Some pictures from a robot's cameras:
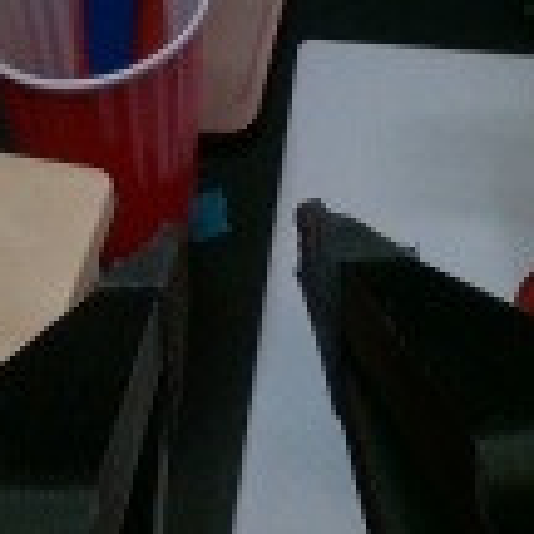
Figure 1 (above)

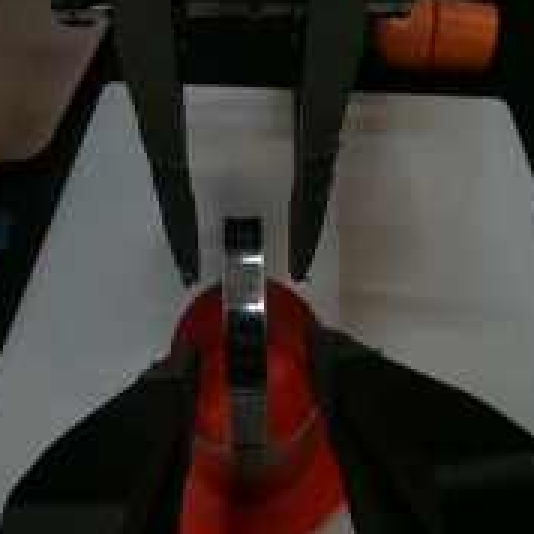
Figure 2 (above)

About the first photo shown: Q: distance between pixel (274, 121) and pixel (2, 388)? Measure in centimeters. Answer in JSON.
{"result_cm": 33.4}
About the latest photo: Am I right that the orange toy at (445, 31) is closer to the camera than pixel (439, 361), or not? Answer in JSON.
{"result": false}
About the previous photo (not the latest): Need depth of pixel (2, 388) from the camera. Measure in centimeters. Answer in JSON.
{"result_cm": 8.9}
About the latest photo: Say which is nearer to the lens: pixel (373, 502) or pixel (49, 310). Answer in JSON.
{"result": "pixel (373, 502)"}
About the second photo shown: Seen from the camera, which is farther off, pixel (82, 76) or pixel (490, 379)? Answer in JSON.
{"result": "pixel (82, 76)"}
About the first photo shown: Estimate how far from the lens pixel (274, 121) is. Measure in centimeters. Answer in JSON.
{"result_cm": 41.4}
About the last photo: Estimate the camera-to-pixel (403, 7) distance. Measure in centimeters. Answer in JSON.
{"result_cm": 17.3}
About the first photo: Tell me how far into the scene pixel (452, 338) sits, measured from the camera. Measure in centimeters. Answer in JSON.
{"result_cm": 9.4}
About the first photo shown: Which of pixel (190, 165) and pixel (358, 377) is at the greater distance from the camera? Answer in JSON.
{"result": "pixel (190, 165)"}
